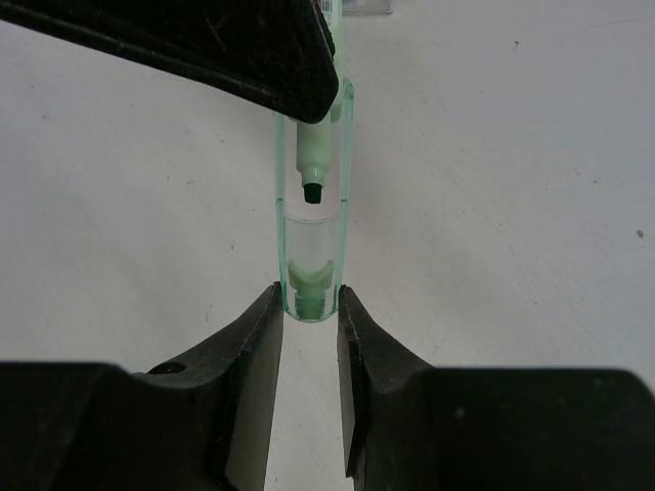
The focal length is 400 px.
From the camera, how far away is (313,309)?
5.53 inches

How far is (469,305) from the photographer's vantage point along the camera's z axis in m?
0.309

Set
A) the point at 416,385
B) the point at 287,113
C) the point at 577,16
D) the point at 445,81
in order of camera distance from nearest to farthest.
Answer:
the point at 416,385
the point at 287,113
the point at 445,81
the point at 577,16

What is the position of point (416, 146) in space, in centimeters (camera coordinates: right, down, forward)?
(7.6, -9.0, 34.5)

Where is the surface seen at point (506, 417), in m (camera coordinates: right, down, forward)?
(0.014, 0.013, 0.032)

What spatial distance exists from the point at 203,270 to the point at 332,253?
0.196 metres

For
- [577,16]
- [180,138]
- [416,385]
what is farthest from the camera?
[577,16]

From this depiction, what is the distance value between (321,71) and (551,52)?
385 millimetres

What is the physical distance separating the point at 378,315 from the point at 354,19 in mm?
281

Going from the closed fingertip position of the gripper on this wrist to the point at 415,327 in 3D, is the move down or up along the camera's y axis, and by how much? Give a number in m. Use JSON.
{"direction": "down", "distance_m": 0.041}

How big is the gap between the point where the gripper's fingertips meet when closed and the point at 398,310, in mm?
171

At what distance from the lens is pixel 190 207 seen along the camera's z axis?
32.3 cm

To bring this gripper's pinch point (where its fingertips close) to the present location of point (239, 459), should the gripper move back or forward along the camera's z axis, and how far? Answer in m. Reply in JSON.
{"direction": "back", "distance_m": 0.074}

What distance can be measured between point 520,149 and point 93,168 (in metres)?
0.364

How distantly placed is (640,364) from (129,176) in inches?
16.86

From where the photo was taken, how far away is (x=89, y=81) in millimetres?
352

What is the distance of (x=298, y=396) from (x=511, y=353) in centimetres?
16.2

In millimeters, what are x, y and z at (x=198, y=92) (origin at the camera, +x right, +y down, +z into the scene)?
(-115, -141, 353)

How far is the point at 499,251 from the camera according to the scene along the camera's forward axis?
322mm

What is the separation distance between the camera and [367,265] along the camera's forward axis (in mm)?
315

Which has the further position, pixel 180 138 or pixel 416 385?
pixel 180 138

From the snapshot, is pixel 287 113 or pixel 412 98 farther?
pixel 412 98

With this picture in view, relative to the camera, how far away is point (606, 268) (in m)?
0.321

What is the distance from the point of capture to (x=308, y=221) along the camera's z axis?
0.437 ft

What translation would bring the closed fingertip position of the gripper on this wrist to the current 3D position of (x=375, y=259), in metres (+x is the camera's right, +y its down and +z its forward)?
(0.043, -0.011, 0.167)

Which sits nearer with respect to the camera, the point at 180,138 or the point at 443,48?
the point at 180,138

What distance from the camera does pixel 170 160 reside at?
334 mm
